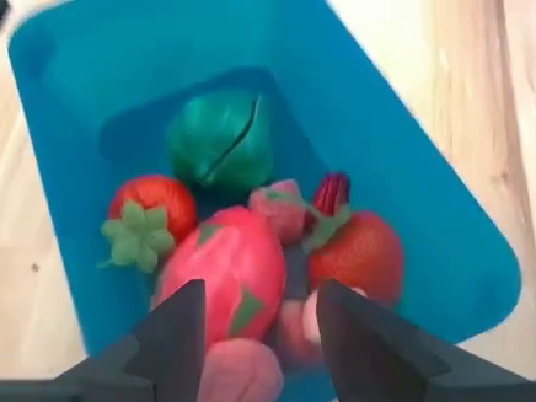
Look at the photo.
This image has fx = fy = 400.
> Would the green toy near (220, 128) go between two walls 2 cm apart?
No.
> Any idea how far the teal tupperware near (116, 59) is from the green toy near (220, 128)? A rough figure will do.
About 8 cm.
